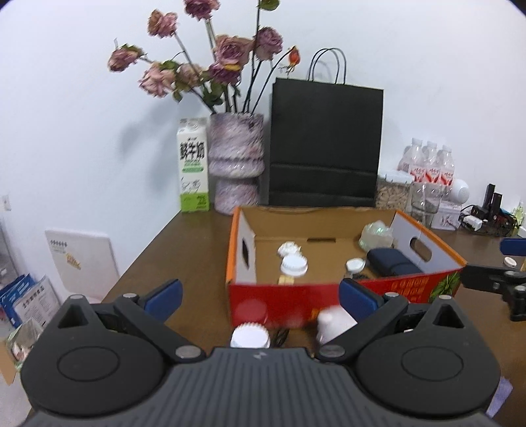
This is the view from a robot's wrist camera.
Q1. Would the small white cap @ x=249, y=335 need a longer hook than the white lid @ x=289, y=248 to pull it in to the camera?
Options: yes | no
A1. no

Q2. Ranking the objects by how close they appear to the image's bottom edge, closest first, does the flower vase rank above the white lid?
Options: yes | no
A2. no

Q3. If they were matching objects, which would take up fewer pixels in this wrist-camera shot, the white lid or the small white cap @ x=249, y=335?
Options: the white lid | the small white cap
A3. the white lid

